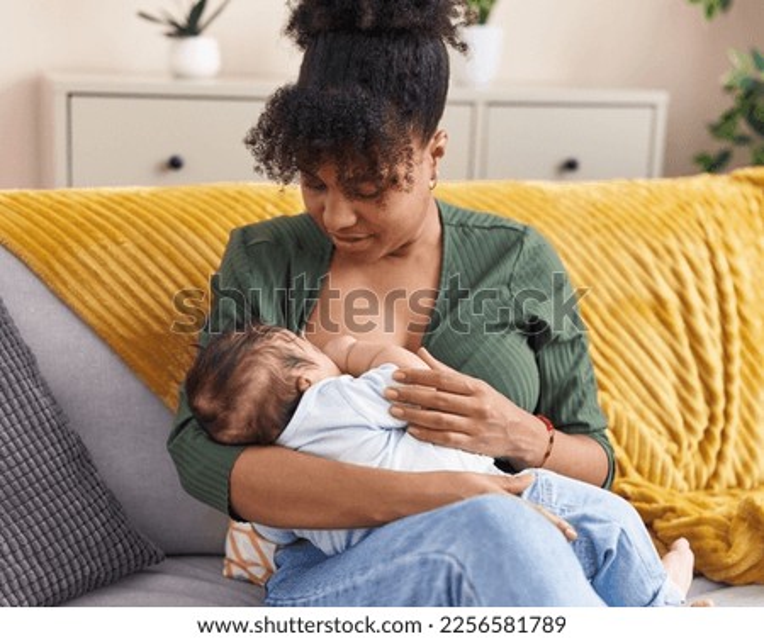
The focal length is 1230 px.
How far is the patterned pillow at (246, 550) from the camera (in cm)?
167.3
